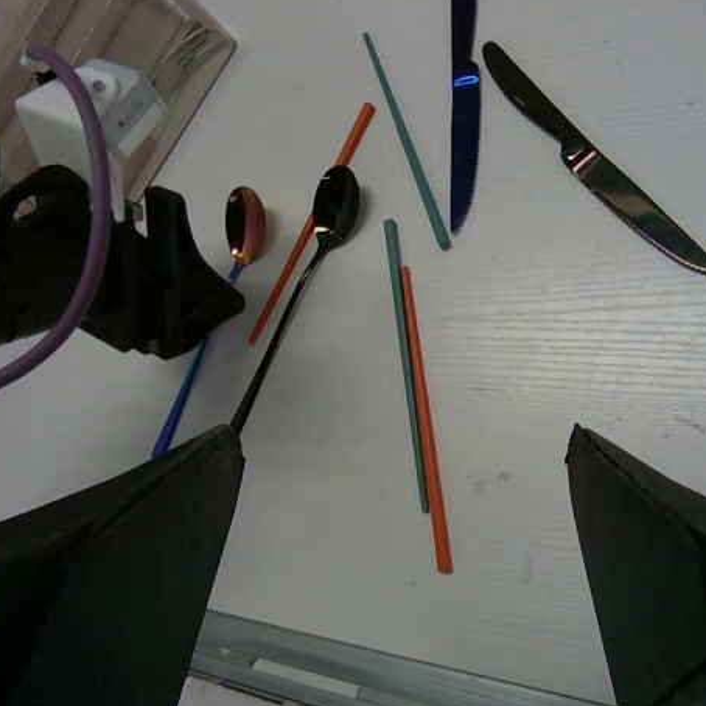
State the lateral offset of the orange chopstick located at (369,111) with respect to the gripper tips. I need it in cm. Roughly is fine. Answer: left by 4 cm
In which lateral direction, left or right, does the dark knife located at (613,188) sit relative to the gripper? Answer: right
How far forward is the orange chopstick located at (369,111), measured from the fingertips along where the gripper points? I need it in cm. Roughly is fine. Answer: around 33 cm
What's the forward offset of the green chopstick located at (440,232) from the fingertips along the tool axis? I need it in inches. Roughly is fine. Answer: around 9 in
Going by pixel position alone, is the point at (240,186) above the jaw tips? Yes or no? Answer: yes
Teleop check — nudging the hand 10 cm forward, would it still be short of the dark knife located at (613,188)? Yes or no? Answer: yes
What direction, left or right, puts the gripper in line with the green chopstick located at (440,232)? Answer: right
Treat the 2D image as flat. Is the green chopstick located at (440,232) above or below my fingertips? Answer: above
